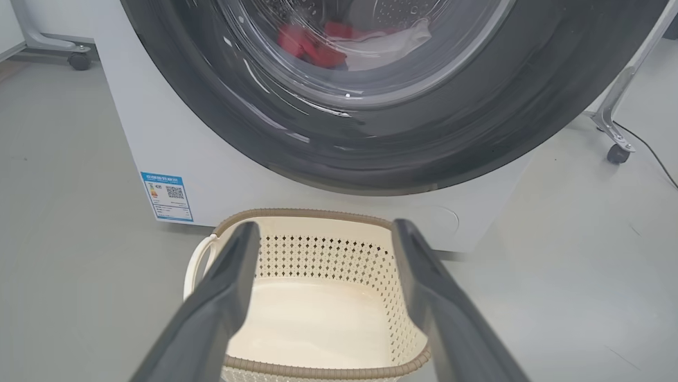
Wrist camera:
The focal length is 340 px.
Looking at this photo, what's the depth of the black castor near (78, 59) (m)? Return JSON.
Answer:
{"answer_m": 0.885}
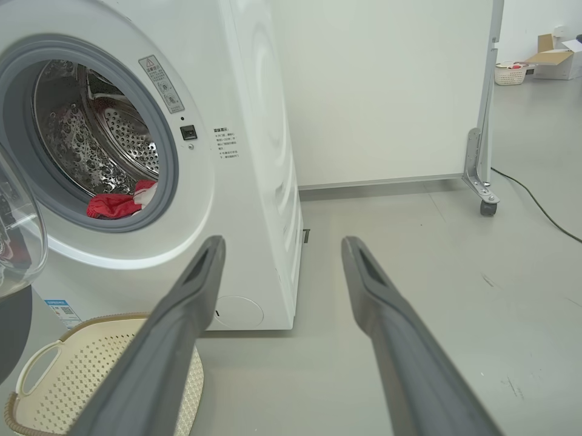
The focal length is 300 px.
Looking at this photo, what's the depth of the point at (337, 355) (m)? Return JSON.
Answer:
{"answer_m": 0.475}
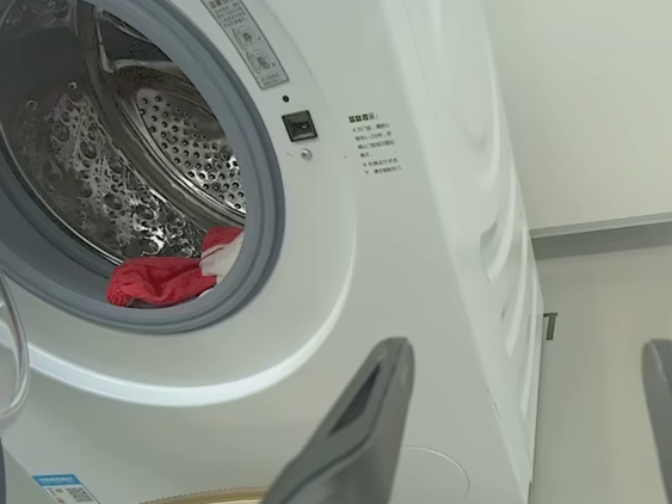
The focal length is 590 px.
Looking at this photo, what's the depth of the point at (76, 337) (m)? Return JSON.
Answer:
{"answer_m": 0.593}
